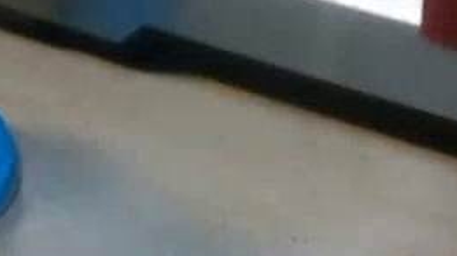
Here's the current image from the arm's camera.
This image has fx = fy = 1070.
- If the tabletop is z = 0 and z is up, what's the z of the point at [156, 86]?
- approximately 0 millimeters
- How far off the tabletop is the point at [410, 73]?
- approximately 36 millimeters
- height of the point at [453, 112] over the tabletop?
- approximately 28 millimeters
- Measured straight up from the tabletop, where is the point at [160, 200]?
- approximately 0 millimeters
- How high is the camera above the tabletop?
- approximately 253 millimeters
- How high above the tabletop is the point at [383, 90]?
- approximately 28 millimeters
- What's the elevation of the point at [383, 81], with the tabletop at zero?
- approximately 31 millimeters
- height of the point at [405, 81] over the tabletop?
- approximately 33 millimeters
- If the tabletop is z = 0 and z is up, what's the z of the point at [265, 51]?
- approximately 30 millimeters
